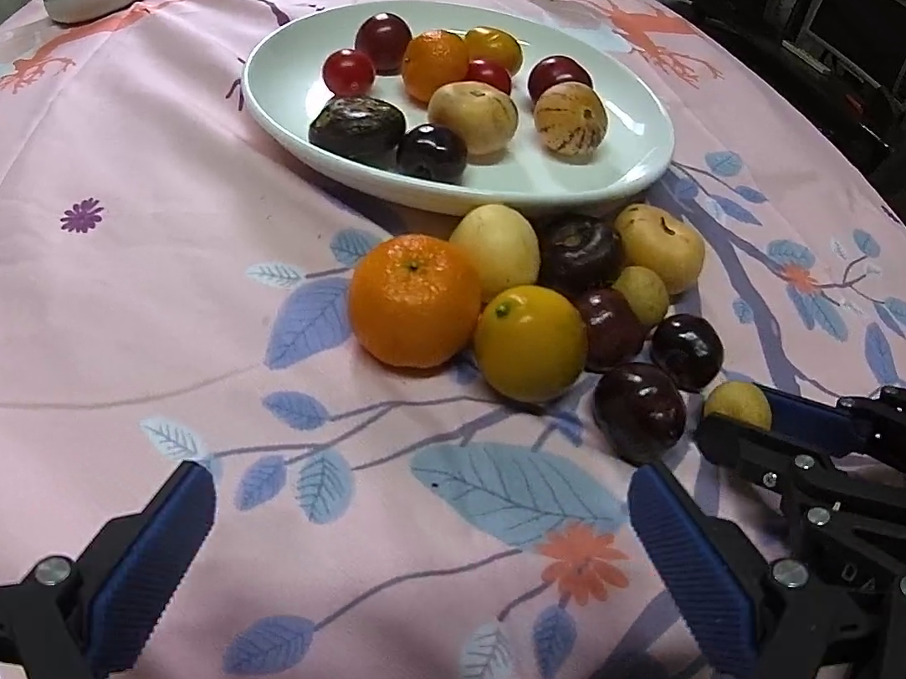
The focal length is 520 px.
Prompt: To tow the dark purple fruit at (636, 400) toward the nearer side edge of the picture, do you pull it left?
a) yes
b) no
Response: b

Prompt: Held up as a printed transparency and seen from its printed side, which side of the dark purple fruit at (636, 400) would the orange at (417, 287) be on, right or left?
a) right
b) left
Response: b

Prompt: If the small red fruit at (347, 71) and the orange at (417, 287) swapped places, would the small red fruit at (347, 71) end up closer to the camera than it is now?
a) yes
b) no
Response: a

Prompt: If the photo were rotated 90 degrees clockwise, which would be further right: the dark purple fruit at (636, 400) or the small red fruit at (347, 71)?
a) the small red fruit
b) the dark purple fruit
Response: a

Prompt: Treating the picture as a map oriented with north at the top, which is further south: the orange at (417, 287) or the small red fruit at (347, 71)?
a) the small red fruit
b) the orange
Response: b

